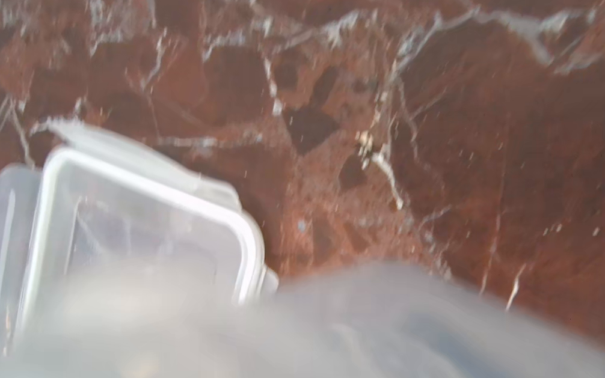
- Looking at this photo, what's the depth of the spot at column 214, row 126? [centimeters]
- 23.9 cm
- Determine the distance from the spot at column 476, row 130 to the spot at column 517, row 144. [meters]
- 0.018 m
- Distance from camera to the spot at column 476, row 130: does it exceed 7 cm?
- Yes
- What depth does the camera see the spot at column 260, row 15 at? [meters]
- 0.231 m
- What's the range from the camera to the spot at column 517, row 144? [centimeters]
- 16.8 cm
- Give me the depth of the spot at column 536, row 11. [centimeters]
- 17.1 cm
